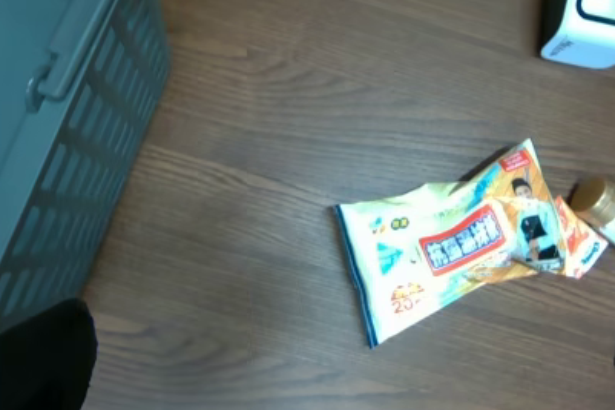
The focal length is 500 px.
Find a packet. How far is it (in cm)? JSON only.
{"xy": [442, 240], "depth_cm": 47.5}
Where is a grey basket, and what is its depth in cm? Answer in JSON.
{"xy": [13, 45], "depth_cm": 46.2}
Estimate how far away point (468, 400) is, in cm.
48.8
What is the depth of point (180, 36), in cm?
51.0
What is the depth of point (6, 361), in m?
0.073
